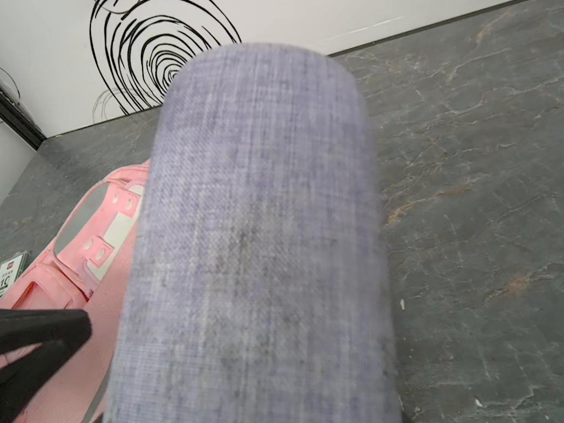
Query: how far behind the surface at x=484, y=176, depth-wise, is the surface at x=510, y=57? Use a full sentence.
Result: Depth-wise, the surface at x=510, y=57 exceeds the surface at x=484, y=176 by 7.7 cm.
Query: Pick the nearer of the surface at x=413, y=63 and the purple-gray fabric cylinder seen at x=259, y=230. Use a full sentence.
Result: In the depth comparison of the surface at x=413, y=63 and the purple-gray fabric cylinder seen at x=259, y=230, the closer one is the purple-gray fabric cylinder seen at x=259, y=230.
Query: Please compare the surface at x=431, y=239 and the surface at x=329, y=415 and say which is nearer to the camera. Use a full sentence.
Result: Between the surface at x=431, y=239 and the surface at x=329, y=415, the one that comes first in depth is the surface at x=329, y=415.
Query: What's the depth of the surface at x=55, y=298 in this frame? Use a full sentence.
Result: The surface at x=55, y=298 has a depth from the camera of 32.3 cm.
